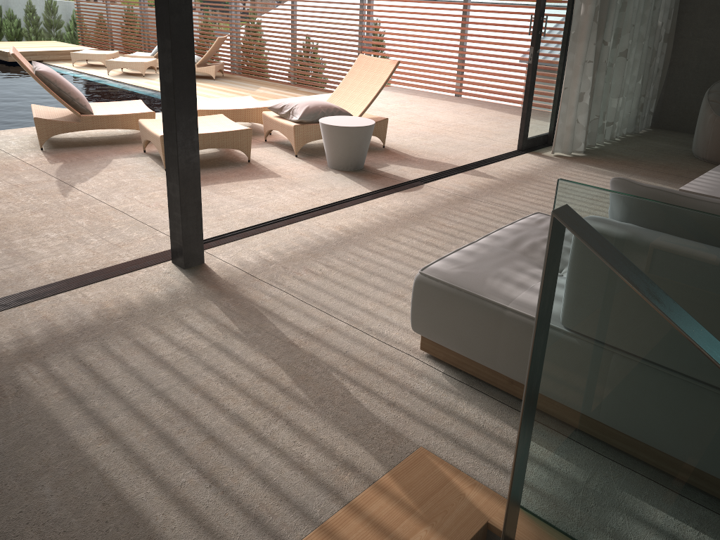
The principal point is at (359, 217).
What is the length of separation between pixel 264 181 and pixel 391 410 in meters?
2.95

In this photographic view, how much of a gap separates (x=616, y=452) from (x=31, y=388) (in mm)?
1939

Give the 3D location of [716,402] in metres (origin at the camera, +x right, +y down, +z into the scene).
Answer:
(0.78, 0.40, 1.36)

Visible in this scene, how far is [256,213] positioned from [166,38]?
152 cm

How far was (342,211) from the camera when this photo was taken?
4186mm

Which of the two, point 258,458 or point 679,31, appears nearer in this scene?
point 258,458

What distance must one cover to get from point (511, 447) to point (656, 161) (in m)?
4.72

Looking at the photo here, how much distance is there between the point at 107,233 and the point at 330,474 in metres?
2.38

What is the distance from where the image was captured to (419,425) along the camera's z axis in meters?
2.12

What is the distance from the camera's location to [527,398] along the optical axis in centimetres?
142

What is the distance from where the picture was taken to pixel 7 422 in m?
2.05

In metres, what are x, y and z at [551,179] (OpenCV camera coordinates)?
(1.59, -0.32, 5.16)

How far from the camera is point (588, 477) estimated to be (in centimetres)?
162

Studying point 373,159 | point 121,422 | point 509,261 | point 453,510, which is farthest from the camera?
point 373,159

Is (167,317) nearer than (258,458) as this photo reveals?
No

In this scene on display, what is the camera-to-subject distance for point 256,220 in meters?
4.01

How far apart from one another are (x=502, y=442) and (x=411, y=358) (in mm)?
553

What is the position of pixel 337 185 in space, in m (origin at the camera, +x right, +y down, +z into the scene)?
(-0.17, -0.25, 4.82)

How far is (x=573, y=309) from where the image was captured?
5.06 ft

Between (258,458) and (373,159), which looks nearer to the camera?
(258,458)

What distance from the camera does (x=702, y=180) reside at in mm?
4372

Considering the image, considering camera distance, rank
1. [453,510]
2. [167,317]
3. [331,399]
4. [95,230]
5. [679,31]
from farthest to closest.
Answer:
[679,31], [95,230], [167,317], [331,399], [453,510]

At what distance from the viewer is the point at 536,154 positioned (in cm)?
600
